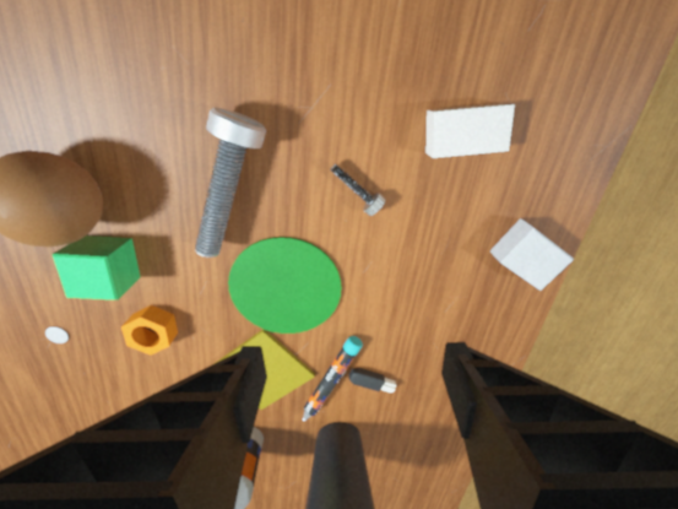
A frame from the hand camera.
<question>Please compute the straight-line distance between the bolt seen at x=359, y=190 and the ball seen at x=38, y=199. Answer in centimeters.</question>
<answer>approx. 21.2 centimetres</answer>
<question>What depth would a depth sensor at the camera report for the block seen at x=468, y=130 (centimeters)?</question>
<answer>approx. 24.4 centimetres</answer>
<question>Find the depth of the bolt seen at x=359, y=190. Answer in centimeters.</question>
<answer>approx. 27.0 centimetres</answer>
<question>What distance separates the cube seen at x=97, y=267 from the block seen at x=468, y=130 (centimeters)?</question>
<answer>approx. 29.7 centimetres</answer>
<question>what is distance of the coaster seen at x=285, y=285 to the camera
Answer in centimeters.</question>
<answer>approx. 31.7 centimetres</answer>
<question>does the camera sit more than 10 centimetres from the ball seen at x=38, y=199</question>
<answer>yes</answer>
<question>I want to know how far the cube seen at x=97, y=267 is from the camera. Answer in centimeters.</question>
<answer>approx. 26.8 centimetres</answer>
